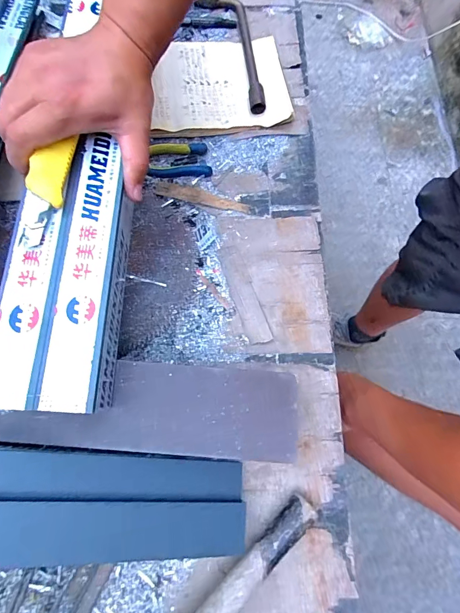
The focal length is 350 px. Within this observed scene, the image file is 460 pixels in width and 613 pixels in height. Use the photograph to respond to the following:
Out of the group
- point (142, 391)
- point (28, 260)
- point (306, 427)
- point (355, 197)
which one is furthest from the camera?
point (355, 197)

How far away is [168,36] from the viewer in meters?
0.286

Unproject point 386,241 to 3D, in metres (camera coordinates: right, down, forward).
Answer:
(0.546, -0.244, 1.298)

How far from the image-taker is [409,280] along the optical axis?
69.2cm

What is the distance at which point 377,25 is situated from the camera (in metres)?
1.589

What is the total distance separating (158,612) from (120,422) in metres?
0.206

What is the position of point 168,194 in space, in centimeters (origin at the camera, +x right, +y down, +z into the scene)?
(-9.1, -16.4, 48.2)

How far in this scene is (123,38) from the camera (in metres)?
0.270

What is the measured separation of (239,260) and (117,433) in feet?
0.847

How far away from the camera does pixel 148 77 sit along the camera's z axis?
294mm

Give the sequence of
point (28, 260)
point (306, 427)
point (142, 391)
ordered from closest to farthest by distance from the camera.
1. point (28, 260)
2. point (142, 391)
3. point (306, 427)

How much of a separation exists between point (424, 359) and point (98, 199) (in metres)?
1.195

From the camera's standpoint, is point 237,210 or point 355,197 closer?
point 237,210

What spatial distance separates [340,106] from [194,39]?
1.067 meters

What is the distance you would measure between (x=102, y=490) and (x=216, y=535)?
0.116 meters

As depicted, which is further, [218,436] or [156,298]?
[156,298]

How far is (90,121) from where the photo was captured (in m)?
0.273

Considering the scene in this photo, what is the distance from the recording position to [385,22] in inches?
63.34

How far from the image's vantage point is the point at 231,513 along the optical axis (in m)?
0.364

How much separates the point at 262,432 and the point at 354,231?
110.3cm

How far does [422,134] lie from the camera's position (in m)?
1.469

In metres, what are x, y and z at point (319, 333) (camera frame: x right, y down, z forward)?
(0.106, 0.029, 0.453)

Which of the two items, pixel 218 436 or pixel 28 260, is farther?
pixel 218 436
